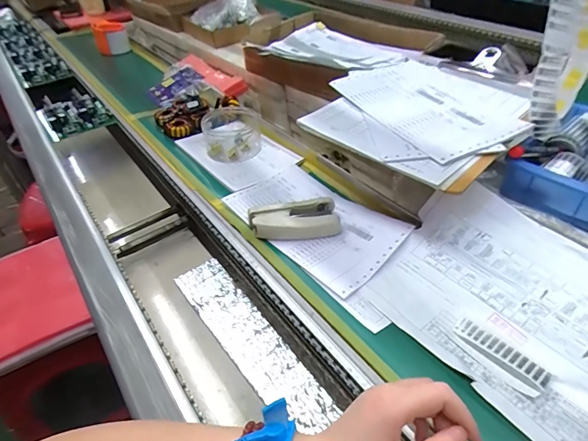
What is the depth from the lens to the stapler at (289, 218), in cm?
50.6
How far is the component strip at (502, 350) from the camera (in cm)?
35.9
